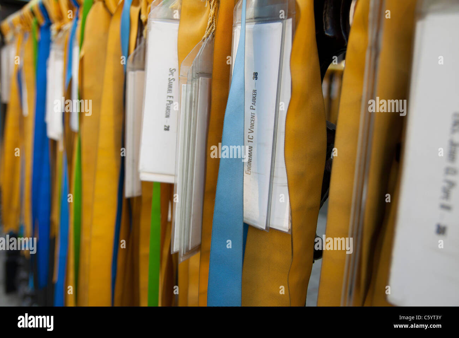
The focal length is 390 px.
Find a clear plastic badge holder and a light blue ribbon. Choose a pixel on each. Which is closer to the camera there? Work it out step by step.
Clear plastic badge holder: pixel (192, 147), depth ~ 25.5 cm
Light blue ribbon: pixel (62, 236), depth ~ 42.9 cm
Depths: 25.5 < 42.9
Closer to the camera: clear plastic badge holder
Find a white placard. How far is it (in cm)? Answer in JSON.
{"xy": [160, 104], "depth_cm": 29.1}
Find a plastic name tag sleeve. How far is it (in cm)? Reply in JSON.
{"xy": [134, 119], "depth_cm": 33.1}
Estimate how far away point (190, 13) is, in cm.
26.8
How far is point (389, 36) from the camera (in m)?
0.194
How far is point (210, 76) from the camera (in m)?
0.255
